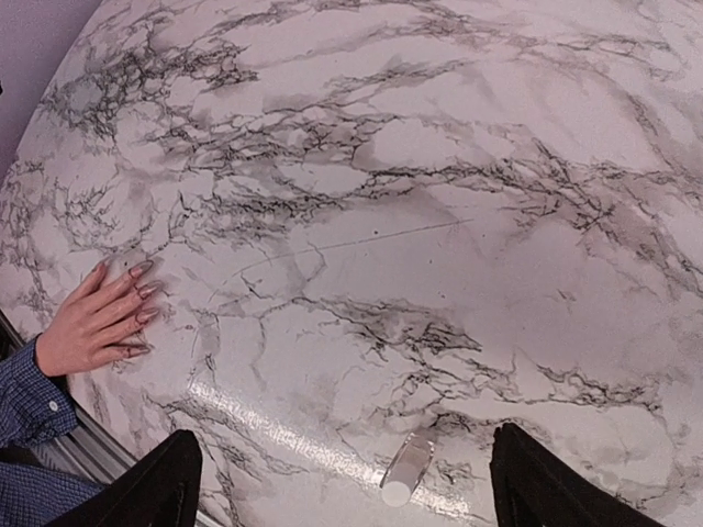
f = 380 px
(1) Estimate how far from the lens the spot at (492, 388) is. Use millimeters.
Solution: About 221 millimeters.
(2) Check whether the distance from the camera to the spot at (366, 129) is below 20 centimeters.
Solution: no
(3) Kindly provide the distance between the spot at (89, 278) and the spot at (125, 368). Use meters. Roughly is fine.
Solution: Around 0.10 meters.
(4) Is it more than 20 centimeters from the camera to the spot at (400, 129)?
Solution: yes
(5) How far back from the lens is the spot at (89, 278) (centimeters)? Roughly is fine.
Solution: It's 33 centimeters away.
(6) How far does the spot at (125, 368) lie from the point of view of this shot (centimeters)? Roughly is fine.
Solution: Close to 31 centimeters.
